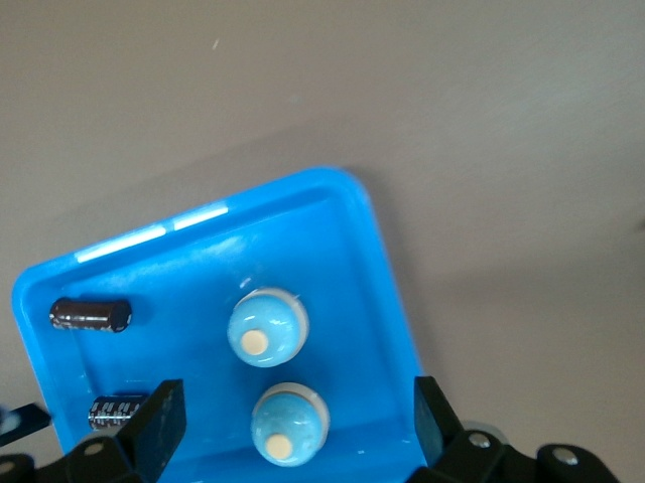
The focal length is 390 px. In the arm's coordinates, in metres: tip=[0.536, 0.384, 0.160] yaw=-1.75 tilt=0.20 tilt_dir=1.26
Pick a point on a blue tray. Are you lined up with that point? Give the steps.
Blue tray: pixel (298, 233)
Going straight down, the gripper lands at: (349, 297)
Error right in the image: about -0.041 m
Error up in the image: about 0.053 m
Image right, in the arm's axes = (cos(yaw), sin(yaw)) = (cos(-1.75), sin(-1.75)) = (-0.178, -0.984)
Image up, in the arm's axes = (-sin(yaw), cos(yaw)) = (0.984, -0.178)
Move = error right * image right + error up * image up = -0.041 * (-0.178, -0.984) + 0.053 * (0.984, -0.178) = (0.059, 0.031) m
Goal = tip + move = (0.536, 0.384) + (0.059, 0.031) = (0.595, 0.415) m
Distance to move = sqrt(0.059^2 + 0.031^2) = 0.067 m
Lined up (within 0.02 m)? 0.067 >= 0.02, so no
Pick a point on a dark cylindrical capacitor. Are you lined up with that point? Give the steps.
Dark cylindrical capacitor: pixel (68, 314)
Going straight down, the gripper lands at: (349, 297)
Error right in the image: about -0.242 m
Error up in the image: about -0.015 m
Image right, in the arm's axes = (cos(yaw), sin(yaw)) = (cos(-1.75), sin(-1.75)) = (-0.178, -0.984)
Image up, in the arm's axes = (-sin(yaw), cos(yaw)) = (0.984, -0.178)
Move = error right * image right + error up * image up = -0.242 * (-0.178, -0.984) + (-0.015) * (0.984, -0.178) = (0.028, 0.241) m
Goal = tip + move = (0.536, 0.384) + (0.028, 0.241) = (0.564, 0.625) m
Distance to move = sqrt(0.028^2 + 0.241^2) = 0.243 m
Lined up (within 0.02 m)? 0.243 >= 0.02, so no
